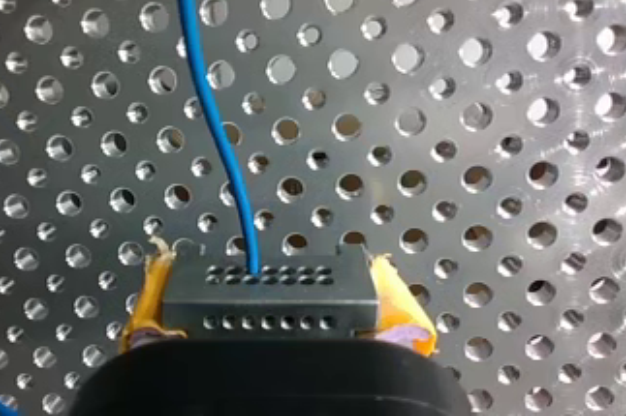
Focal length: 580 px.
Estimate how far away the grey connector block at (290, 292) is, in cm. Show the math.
Physical size ≈ 4.3 cm
Edges: (165, 292), (375, 292)
Size in the image = 375 − 165 = 210 px
Distance = focal length × physical size ÷ size in the image = 580 × 4.3 ÷ 210 = 11.9 cm
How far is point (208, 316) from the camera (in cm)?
11.8
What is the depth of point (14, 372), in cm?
23.0
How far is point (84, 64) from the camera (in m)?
0.198
